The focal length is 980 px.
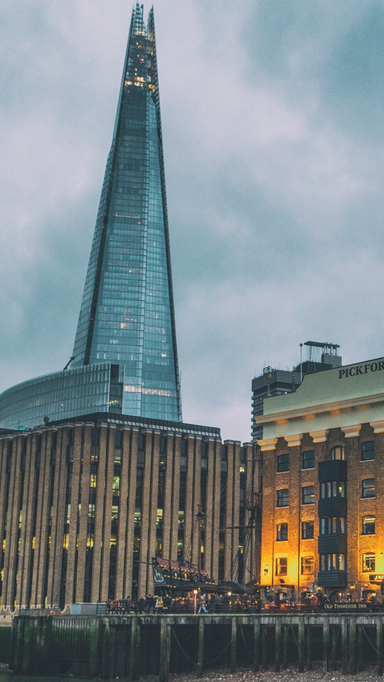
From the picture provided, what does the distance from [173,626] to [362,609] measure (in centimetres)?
1448

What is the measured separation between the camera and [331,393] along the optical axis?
3083 inches

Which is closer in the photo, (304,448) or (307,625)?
(307,625)

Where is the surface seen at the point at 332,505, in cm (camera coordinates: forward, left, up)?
(7494, -1079, -1258)

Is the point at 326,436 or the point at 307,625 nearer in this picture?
the point at 307,625

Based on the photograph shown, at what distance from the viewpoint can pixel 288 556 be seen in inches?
3066

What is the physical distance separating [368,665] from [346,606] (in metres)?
3.84

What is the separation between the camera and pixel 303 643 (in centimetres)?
5966

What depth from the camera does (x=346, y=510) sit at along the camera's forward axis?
74.8 meters

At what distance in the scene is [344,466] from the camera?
75.6 m

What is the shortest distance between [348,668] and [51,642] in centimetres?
2708

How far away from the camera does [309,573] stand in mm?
76125

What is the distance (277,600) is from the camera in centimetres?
6800

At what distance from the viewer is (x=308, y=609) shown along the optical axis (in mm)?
62781

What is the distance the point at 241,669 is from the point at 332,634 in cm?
781

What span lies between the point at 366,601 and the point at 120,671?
732 inches

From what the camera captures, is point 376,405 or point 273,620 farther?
point 376,405

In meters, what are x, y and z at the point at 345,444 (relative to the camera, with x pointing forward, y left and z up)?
(76.12, -11.95, -8.05)

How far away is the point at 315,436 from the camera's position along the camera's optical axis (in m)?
78.1

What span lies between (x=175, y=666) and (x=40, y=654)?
41.6 feet

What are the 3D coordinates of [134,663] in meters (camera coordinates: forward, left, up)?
(66.75, 3.91, -21.99)
